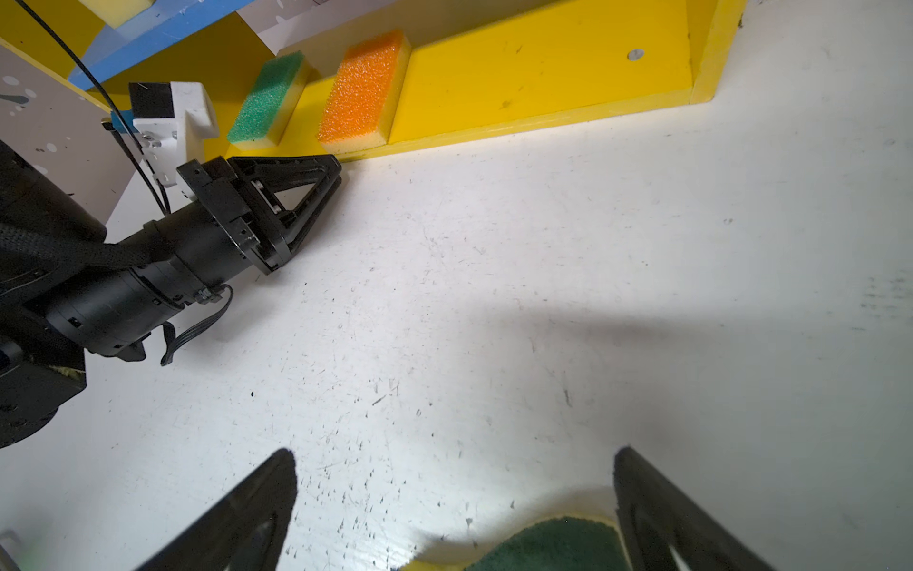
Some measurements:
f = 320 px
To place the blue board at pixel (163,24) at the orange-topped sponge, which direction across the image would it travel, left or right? right
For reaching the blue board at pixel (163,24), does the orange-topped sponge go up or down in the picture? up
